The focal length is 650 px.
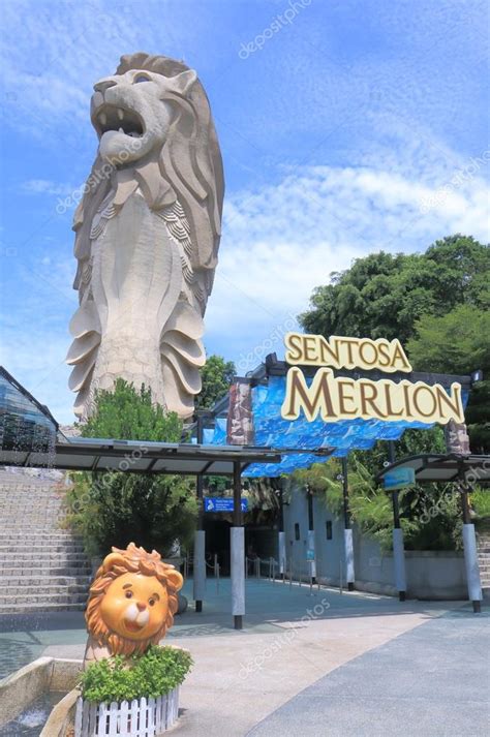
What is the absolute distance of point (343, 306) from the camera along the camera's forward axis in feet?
121

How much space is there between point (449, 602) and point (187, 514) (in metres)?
6.62

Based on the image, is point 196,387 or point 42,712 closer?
point 42,712

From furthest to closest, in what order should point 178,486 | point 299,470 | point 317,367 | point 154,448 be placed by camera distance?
point 299,470 > point 178,486 > point 317,367 > point 154,448

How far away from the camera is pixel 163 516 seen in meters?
15.3

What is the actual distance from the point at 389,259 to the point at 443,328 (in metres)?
13.6

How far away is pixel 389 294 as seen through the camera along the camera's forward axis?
35562 mm

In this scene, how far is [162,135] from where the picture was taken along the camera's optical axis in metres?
29.8

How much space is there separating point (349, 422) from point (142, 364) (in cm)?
1472

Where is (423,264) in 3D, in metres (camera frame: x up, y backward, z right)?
(5.75, -35.91, 9.82)

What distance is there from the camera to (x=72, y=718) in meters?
5.48

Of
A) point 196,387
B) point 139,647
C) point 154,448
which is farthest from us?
point 196,387

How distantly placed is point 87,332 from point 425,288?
17788 millimetres

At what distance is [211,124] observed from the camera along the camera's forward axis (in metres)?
32.3

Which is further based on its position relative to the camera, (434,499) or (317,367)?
(434,499)

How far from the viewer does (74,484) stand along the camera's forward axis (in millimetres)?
16984

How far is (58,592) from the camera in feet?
46.5

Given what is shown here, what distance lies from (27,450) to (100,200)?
75.1 ft

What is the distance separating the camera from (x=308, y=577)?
23594 millimetres

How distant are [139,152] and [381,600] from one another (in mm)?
21725

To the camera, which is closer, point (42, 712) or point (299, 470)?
point (42, 712)

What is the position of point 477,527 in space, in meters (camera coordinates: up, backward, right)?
(-4.66, -19.08, 6.79)

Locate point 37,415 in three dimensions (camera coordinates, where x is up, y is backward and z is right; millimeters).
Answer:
(-624, -8750, -2780)
